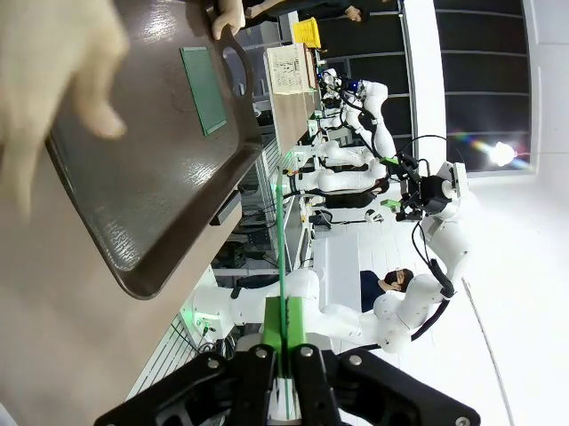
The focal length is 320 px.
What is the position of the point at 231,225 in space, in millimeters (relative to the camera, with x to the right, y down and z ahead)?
(-169, 29, 1004)

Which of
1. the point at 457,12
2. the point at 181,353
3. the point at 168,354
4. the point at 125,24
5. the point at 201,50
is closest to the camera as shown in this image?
the point at 125,24

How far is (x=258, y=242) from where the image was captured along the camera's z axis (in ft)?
6.890

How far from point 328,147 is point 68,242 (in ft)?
8.031

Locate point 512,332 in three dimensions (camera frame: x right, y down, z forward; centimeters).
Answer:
(241.9, 123.3, 264.7)

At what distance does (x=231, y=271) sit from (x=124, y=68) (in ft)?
7.195

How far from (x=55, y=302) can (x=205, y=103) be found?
1.185 ft

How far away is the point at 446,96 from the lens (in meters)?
5.034

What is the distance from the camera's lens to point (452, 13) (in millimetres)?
4343

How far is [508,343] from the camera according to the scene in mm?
2560

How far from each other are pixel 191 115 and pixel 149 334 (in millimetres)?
424

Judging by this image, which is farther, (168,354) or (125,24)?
(168,354)

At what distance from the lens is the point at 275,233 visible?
2.093 m

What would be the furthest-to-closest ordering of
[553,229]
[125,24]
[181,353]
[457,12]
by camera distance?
[457,12]
[553,229]
[181,353]
[125,24]

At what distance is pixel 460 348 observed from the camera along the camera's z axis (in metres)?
2.713

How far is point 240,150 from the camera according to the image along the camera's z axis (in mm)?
532

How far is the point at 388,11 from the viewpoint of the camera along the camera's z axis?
4.765m

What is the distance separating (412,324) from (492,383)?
2412mm

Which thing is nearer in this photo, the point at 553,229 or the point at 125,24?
the point at 125,24

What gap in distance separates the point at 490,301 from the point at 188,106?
12.559ft

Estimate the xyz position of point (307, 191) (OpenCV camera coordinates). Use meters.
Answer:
(0.141, -0.163, 2.044)

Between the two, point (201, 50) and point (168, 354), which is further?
point (168, 354)

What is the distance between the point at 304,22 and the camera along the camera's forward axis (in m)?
2.455
